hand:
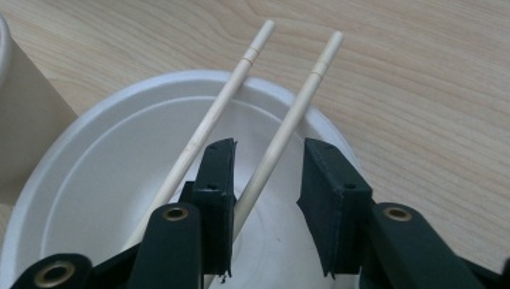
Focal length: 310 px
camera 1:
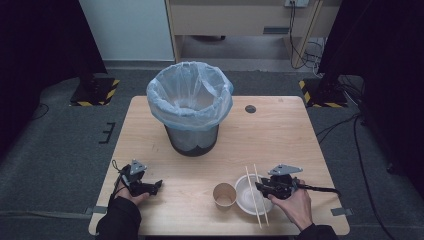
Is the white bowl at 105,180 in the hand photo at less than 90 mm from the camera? nope
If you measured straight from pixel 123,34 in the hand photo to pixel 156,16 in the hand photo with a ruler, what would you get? 27 mm
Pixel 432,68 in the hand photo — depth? 187 mm
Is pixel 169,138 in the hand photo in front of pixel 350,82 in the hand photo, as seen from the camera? yep
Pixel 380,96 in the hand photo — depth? 182 mm
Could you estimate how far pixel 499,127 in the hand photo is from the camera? 168 mm
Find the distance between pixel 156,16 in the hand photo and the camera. 223 mm
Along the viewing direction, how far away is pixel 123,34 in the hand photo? 217 mm
